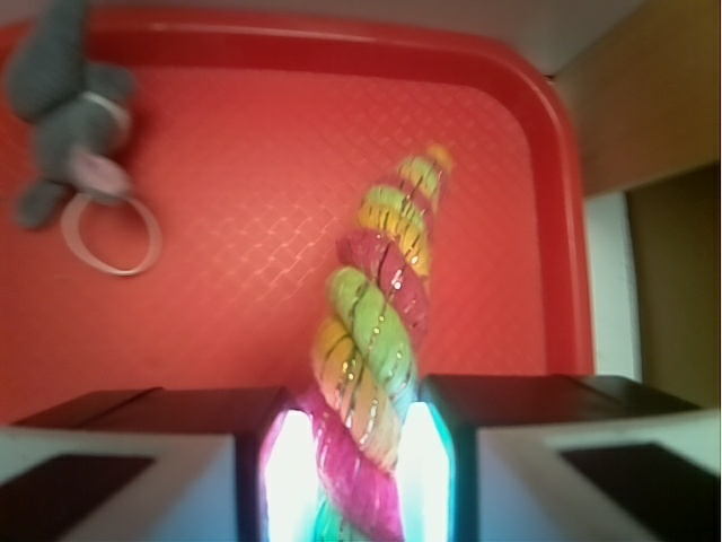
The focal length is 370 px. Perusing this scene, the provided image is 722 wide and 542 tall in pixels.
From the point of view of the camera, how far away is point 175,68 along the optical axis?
16.2 centimetres

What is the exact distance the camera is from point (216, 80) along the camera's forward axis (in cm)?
16.5

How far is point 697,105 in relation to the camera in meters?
0.126

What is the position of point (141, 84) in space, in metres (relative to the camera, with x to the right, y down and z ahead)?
(-0.090, -0.086, 0.159)

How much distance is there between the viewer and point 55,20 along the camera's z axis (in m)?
0.109

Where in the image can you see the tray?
(247,168)

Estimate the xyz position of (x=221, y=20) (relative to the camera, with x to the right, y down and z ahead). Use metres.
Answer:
(-0.052, -0.110, 0.153)

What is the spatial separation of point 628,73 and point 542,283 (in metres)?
0.105

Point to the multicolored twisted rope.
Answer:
[379, 328]

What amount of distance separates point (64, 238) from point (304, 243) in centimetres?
10.1

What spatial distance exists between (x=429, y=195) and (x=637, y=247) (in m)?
0.135

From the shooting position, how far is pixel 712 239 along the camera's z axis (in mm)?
162

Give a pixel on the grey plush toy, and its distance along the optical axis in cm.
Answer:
(62, 96), 12.1 cm

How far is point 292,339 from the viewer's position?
0.538 feet

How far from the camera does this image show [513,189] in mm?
189

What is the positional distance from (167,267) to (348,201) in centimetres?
8.4

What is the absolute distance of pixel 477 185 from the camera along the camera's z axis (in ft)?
0.607
